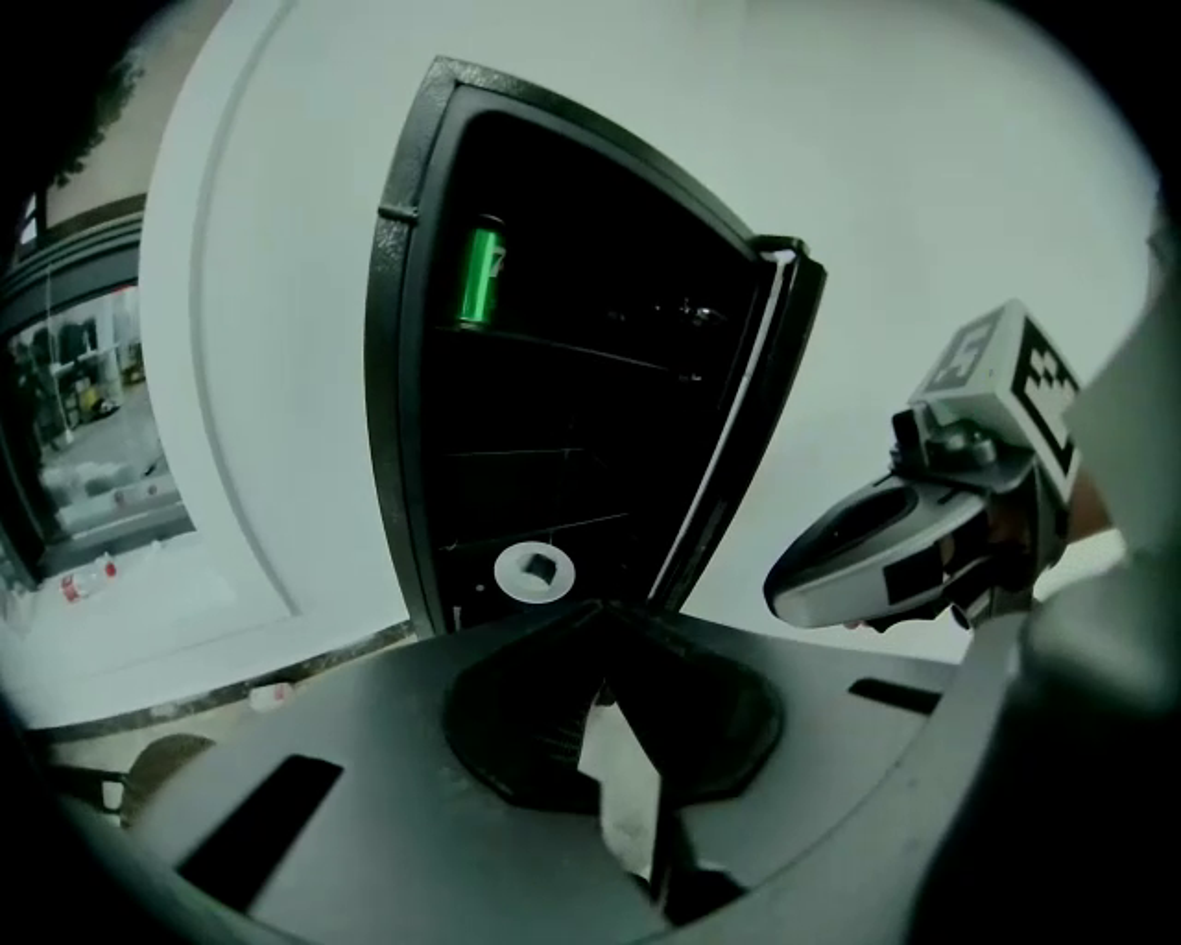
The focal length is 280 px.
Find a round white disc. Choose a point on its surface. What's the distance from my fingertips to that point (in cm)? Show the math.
Where the fingertips would meet: at (614, 599), depth ~ 11.0 cm
Round white disc: at (536, 571), depth ~ 48.2 cm
Ahead = object depth - fingertip depth = 48.2 - 11.0 = 37.2 cm
Right of the fingertips ~ -11.6 cm
Down from the fingertips ~ 12.8 cm
Total distance = sqrt(ahead**2 + right**2 + down**2) = sqrt(37.2**2 + (-11.6)**2 + 12.8**2) = 41.0 cm
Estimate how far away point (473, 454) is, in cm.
45.9
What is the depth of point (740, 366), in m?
0.296
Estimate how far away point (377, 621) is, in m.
0.566
